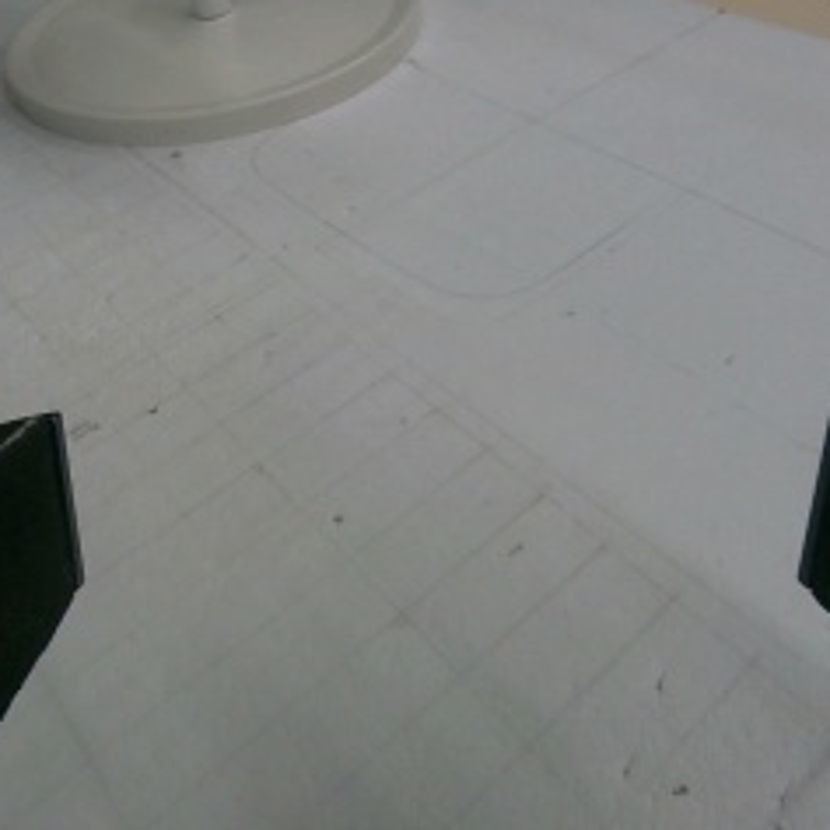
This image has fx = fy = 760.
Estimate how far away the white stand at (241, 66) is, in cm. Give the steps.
Real size ≈ 18.5 cm
Endpoints: (8, 66), (390, 66)
Size in the image = 390 − 8 = 382 px
Depth = focal length × real size ÷ size in the image = 760 × 18.5 ÷ 382 = 36.8 cm
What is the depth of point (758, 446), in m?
0.195
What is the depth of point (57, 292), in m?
0.265
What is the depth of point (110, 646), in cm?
17.7
